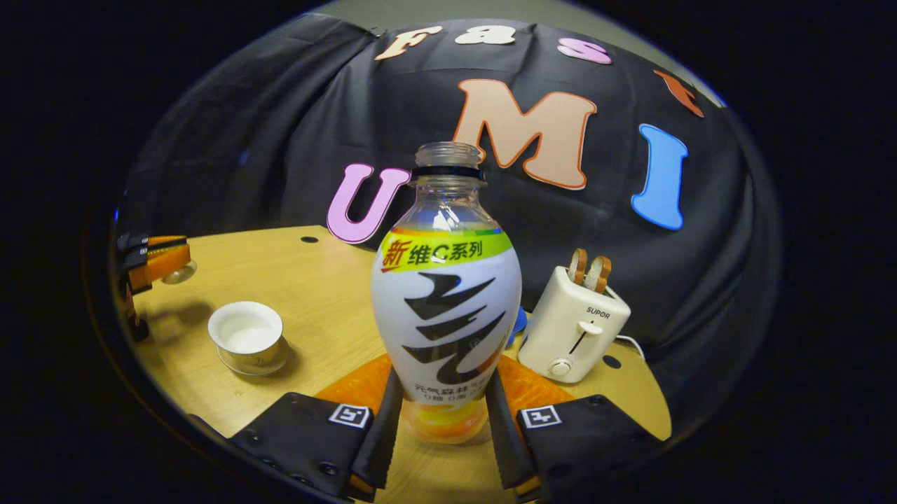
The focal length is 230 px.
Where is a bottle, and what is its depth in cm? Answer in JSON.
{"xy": [446, 267], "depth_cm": 7.0}
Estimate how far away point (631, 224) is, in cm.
47.2
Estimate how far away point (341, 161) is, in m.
0.782
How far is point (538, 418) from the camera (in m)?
0.057
